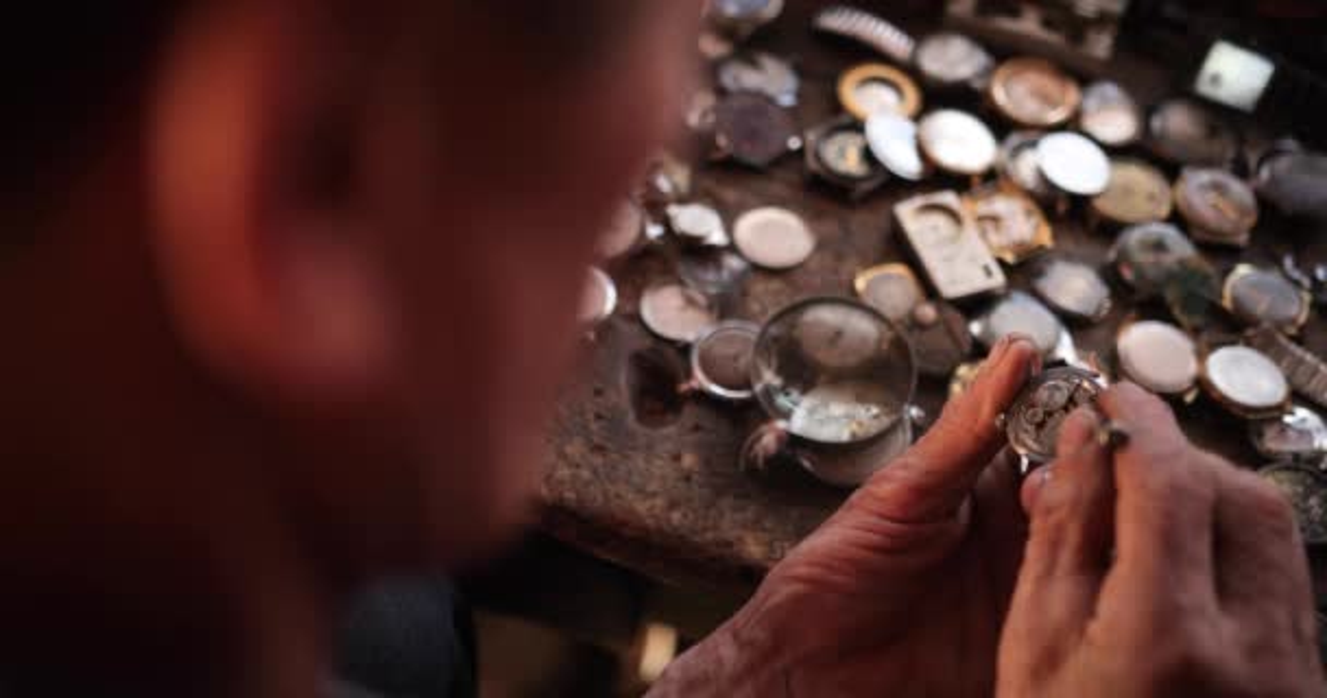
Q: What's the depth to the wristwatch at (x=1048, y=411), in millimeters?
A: The z-distance from the camera to the wristwatch at (x=1048, y=411) is 480 millimeters.
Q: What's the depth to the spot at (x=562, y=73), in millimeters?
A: The z-distance from the camera to the spot at (x=562, y=73) is 303 millimeters.
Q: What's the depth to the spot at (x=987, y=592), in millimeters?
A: The z-distance from the camera to the spot at (x=987, y=592) is 495 millimeters.
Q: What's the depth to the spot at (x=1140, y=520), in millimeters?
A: The z-distance from the camera to the spot at (x=1140, y=520) is 406 millimeters.
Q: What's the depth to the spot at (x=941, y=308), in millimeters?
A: The z-distance from the camera to the spot at (x=941, y=308) is 630 millimeters.
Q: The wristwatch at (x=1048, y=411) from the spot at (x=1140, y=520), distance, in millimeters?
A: In the real scene, the wristwatch at (x=1048, y=411) and the spot at (x=1140, y=520) are separated by 78 millimeters, point to point.
